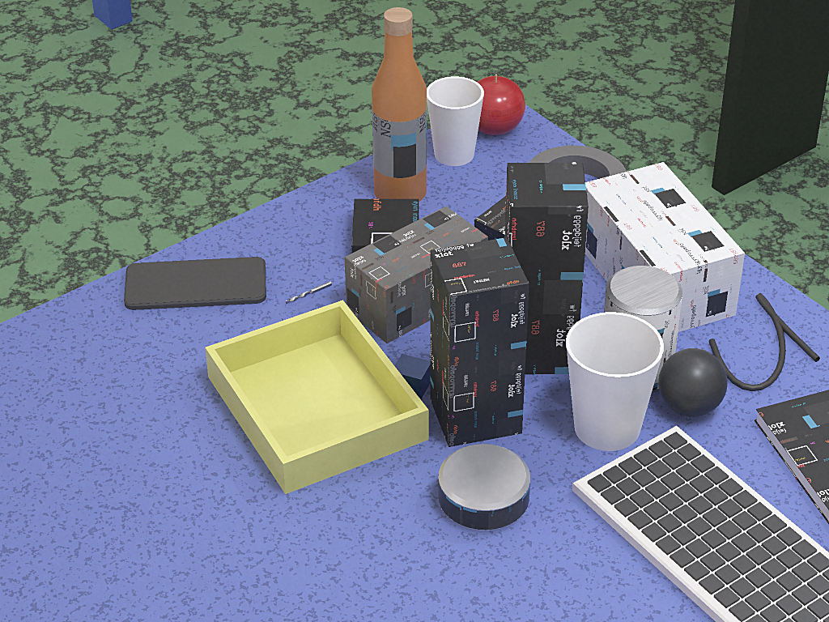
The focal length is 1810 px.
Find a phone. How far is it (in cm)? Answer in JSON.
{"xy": [195, 283], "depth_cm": 192.3}
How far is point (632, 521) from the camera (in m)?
1.649
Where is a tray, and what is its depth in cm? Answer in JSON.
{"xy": [316, 395], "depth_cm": 179.8}
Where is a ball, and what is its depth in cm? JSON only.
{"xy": [693, 382], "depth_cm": 173.2}
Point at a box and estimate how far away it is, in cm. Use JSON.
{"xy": [478, 341], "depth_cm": 166.5}
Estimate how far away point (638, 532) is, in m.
1.642
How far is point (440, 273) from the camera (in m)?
1.646
